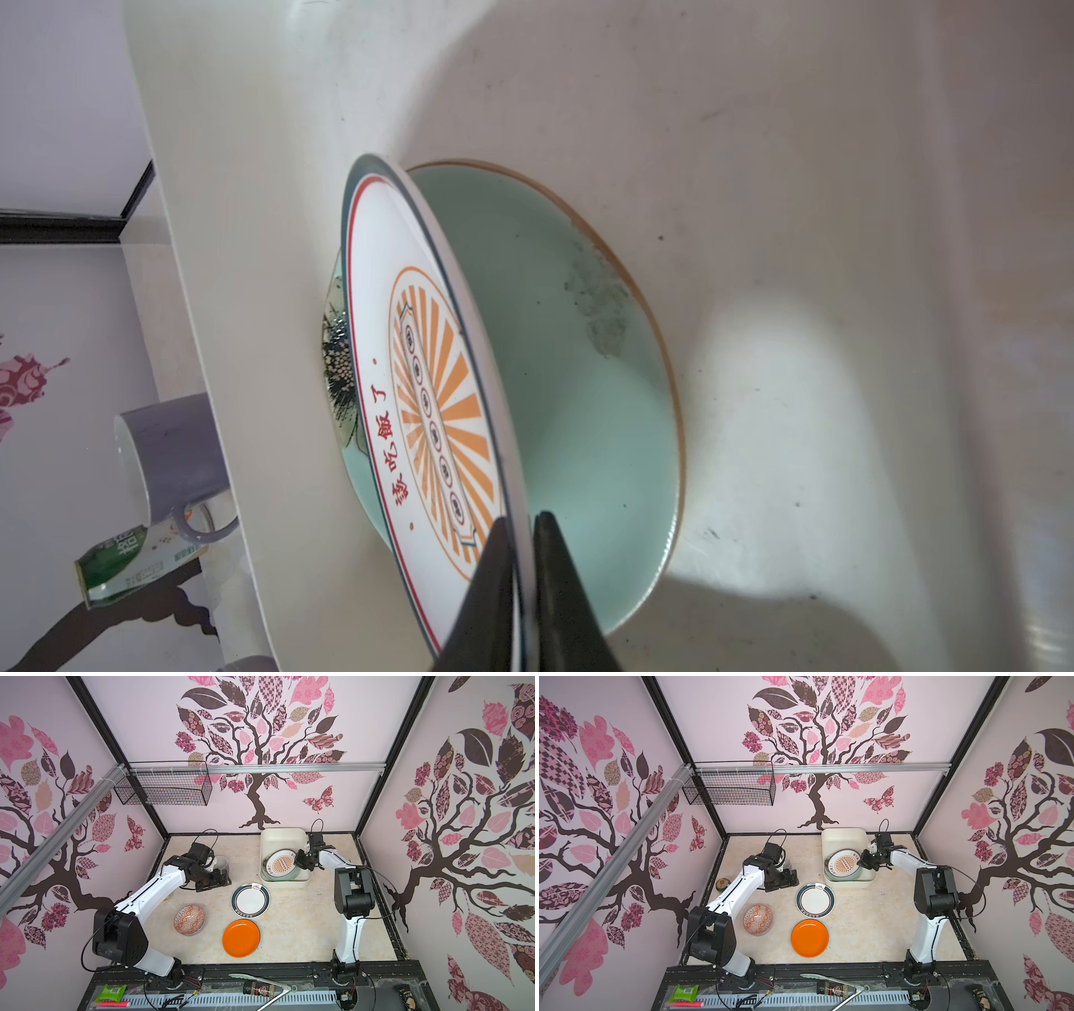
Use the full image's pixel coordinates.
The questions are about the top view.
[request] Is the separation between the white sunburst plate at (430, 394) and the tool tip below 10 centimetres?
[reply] Yes
